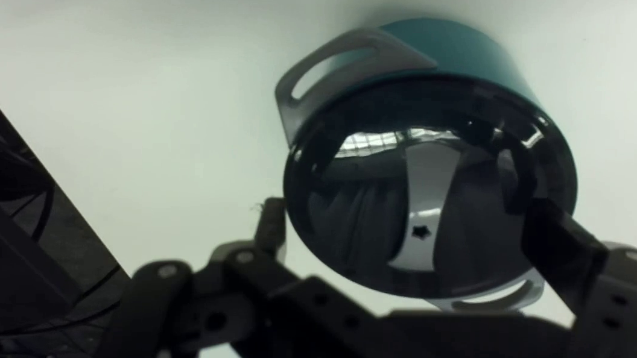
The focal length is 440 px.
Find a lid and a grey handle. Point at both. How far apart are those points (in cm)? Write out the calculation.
Lid: at (426, 157), depth ≈ 15.9 cm
Grey handle: at (394, 58), depth ≈ 15.3 cm
Offset across the image ≈ 3.7 cm
Depth offset = 15.9 - 15.3 = 0.6 cm
Total distance = √(offset across the image² + depth offset²) = √(3.7² + 0.6²) = 3.7 cm
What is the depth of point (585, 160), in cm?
25.5
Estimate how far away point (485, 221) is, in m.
0.173
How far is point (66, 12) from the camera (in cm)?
25.2
